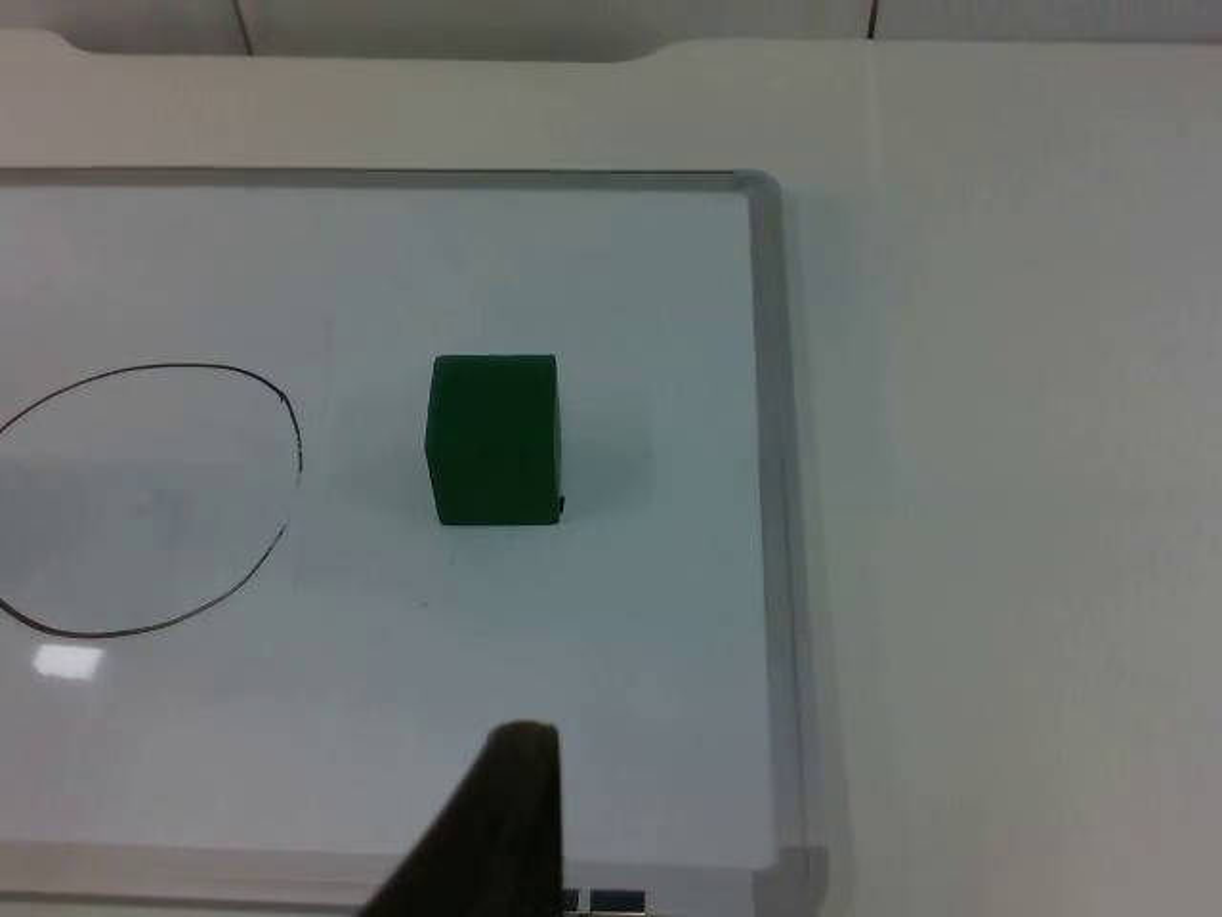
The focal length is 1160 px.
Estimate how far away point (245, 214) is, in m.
0.602
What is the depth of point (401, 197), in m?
0.607
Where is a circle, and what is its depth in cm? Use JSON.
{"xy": [153, 499], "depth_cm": 48.5}
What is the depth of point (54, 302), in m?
0.565
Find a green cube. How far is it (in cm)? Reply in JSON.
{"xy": [495, 438], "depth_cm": 43.0}
